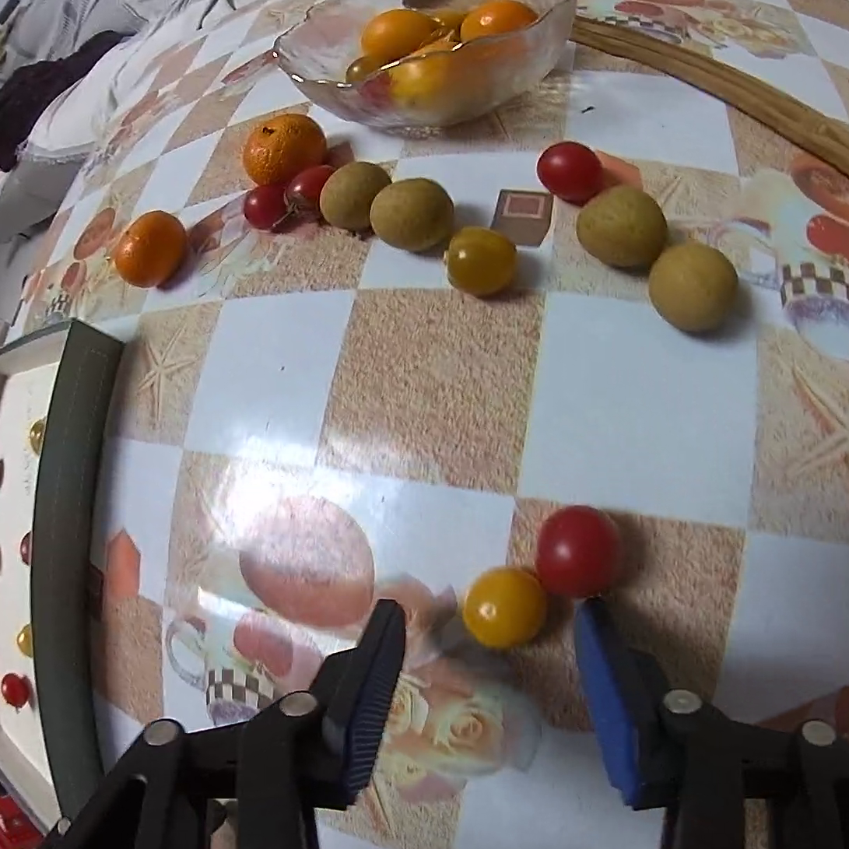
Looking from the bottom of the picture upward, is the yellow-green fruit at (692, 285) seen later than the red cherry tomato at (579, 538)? yes
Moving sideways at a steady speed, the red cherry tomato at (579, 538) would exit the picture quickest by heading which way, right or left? right
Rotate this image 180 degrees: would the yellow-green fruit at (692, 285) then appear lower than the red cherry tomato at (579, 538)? yes
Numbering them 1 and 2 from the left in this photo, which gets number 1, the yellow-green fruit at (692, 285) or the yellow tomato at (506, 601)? the yellow tomato
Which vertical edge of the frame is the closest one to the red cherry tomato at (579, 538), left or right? right
